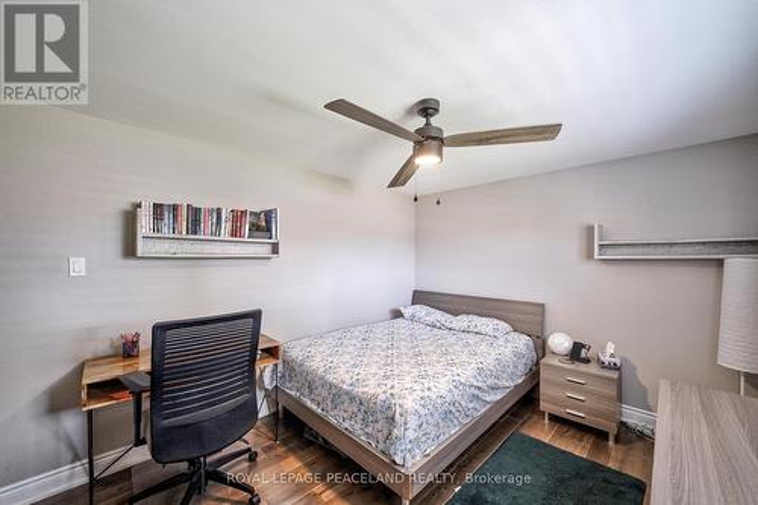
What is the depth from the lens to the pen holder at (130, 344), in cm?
208.2
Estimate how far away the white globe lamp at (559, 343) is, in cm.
289.9
